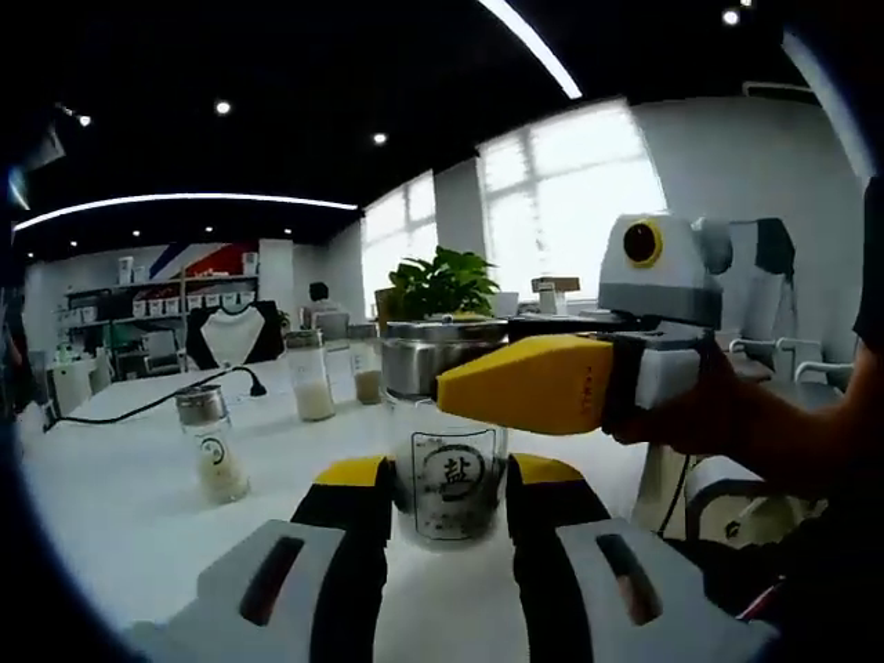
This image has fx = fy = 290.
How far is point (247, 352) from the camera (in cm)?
95.9
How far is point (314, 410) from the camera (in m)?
0.339
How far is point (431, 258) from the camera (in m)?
3.322
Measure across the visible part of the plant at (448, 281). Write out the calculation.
Physical size ≈ 33.8 cm
Opposite edges: (395, 286), (488, 279)
Size in the image = √((488 − 395)² + (286 − 279)²) = 93 px
